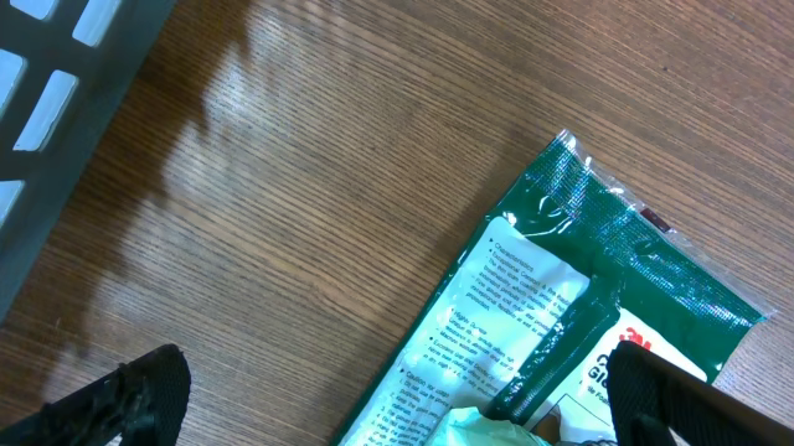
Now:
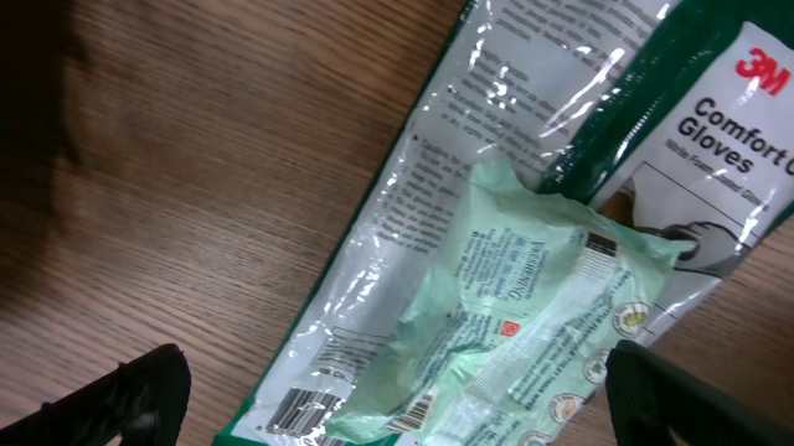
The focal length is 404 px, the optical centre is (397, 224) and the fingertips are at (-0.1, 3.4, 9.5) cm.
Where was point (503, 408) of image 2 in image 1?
out of view
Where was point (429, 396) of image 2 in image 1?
out of view
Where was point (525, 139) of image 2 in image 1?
[482, 372]
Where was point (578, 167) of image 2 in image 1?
[519, 395]
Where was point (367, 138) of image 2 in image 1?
[359, 356]
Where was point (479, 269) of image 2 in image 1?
out of view
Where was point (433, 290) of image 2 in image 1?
out of view
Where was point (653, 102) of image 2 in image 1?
[569, 355]
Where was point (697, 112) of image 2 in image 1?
[598, 363]
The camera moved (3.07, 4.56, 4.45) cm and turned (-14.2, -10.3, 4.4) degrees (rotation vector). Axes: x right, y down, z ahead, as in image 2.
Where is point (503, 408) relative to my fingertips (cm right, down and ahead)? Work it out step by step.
In image 1: out of view, so can't triangulate
Depth by eye: about 14.1 cm
Right of the camera = (x - centre x) * depth / focal length = (503 - 397) * 14.1 / 404 = 3.7 cm
Down from the camera = (y - centre y) * depth / focal length = (408 - 224) * 14.1 / 404 = 6.4 cm
From the fingertips = (right, down, depth) - fingertips = (3.7, 6.4, 14.1) - (-0.1, 3.4, 9.5) = (3.8, 3.0, 4.6) cm
Between the fingers? no
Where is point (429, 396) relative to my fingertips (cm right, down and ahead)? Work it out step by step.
In image 1: out of view, so can't triangulate
Depth by eye: about 14.4 cm
Right of the camera = (x - centre x) * depth / focal length = (429 - 397) * 14.4 / 404 = 1.1 cm
Down from the camera = (y - centre y) * depth / focal length = (396 - 224) * 14.4 / 404 = 6.1 cm
From the fingertips = (right, down, depth) - fingertips = (1.1, 6.1, 14.4) - (-0.1, 3.4, 9.5) = (1.2, 2.7, 4.9) cm
Between the fingers? no
